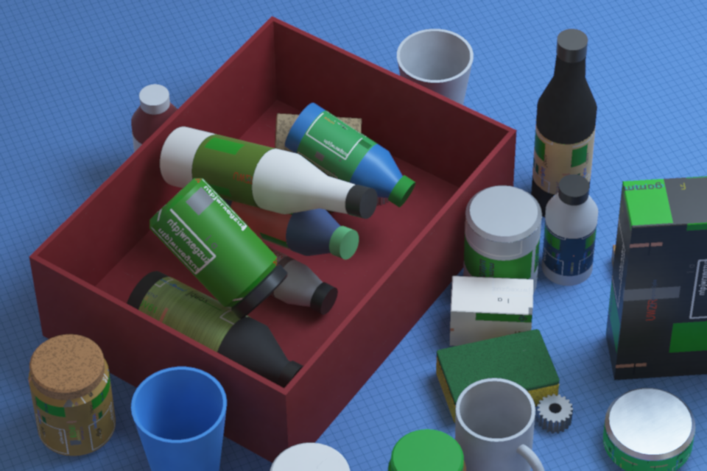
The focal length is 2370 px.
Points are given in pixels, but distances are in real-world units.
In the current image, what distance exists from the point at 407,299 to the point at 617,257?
0.213 metres

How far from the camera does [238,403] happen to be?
2.211 meters

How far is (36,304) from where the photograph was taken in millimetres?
2380

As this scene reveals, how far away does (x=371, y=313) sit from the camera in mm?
2244

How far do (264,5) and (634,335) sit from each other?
65.4cm

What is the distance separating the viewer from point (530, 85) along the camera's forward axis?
8.457 feet

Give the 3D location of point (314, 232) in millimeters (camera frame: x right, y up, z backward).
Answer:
(-38, 3, -2309)

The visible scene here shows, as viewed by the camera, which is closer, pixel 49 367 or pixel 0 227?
pixel 49 367

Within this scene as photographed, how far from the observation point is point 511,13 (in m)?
2.653

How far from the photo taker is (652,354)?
2.281 meters

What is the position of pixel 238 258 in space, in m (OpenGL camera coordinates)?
(-0.108, -0.022, -2.223)

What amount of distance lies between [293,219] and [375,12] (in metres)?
0.419

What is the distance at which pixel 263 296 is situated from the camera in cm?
222.7

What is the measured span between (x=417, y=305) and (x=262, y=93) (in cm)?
33.0

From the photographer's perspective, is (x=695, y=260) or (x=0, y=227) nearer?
(x=695, y=260)

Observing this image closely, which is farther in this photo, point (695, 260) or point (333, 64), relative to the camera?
point (333, 64)

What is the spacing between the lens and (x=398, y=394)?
7.547 ft
